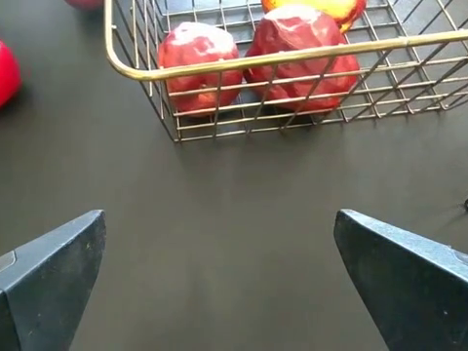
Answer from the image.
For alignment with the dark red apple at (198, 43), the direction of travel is left.
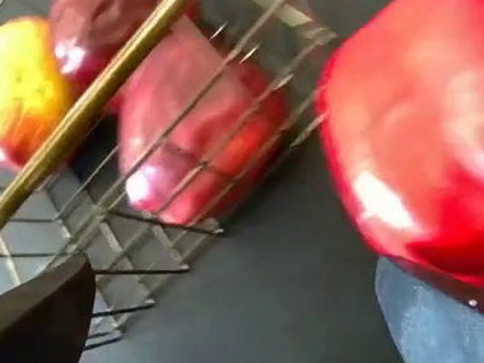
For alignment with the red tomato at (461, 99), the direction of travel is right.
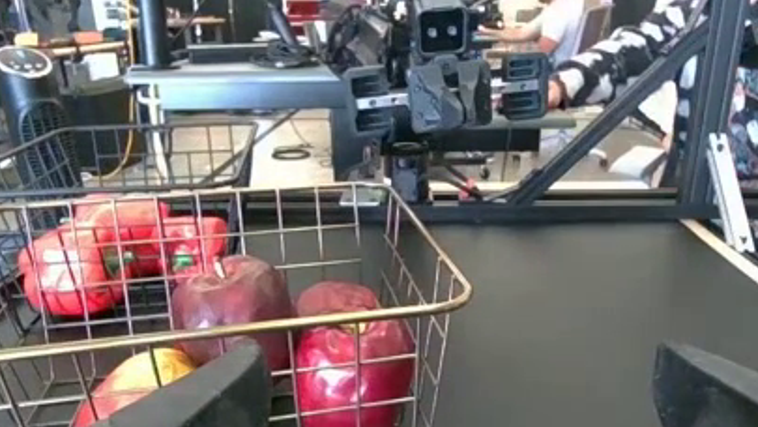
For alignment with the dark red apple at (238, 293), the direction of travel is left.
